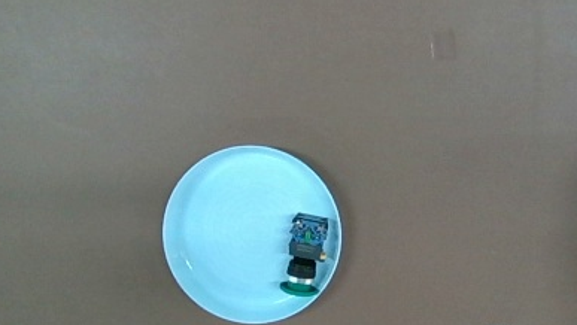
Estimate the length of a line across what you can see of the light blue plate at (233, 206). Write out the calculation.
Actual size ≈ 18.2 cm
Edge pixels: (251, 146), (251, 322)
Size in the image = 322 − 146 = 176 px
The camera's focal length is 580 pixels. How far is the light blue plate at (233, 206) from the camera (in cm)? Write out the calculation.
Depth = focal length × actual size ÷ size in the image = 580 × 18.2 ÷ 176 = 60.0 cm
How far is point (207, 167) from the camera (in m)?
0.59
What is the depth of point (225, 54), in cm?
59.9
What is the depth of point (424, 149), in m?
0.59
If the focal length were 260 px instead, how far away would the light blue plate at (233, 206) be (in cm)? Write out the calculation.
Depth = focal length × actual size ÷ size in the image = 260 × 18.2 ÷ 176 = 26.9 cm
